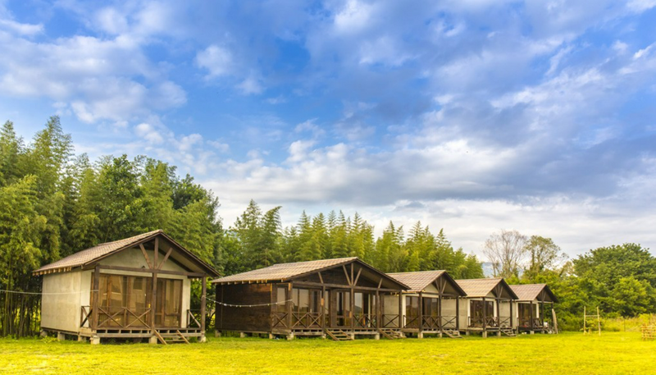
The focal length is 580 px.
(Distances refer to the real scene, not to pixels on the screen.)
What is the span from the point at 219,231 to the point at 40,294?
1463cm

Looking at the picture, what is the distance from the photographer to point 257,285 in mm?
24047

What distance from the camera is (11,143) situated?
70.5 feet

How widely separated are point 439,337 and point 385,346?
8918 millimetres

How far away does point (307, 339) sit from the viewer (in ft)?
76.3

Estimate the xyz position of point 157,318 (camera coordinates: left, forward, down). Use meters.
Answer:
(6.07, 20.69, 4.68)

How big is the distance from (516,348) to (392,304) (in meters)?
8.99

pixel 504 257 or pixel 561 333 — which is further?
pixel 504 257

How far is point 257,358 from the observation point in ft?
50.0

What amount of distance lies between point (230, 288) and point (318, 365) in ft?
39.3

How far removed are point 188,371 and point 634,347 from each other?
19464mm

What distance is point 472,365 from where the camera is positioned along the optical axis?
1530 cm

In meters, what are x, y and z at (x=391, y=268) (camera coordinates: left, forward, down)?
(-4.09, 37.28, 5.22)

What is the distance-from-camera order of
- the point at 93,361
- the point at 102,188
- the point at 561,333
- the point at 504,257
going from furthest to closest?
the point at 504,257
the point at 561,333
the point at 102,188
the point at 93,361

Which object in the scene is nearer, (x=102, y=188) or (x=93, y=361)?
(x=93, y=361)

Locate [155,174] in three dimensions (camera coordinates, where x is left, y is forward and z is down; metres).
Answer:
(8.32, 27.94, -0.63)

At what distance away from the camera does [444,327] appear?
1257 inches

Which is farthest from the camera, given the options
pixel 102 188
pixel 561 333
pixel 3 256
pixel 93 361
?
pixel 561 333

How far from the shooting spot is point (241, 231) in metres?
33.1

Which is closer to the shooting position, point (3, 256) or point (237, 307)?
point (3, 256)

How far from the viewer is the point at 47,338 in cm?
1983

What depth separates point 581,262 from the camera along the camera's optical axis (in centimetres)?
6469

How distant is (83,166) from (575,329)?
36.5m
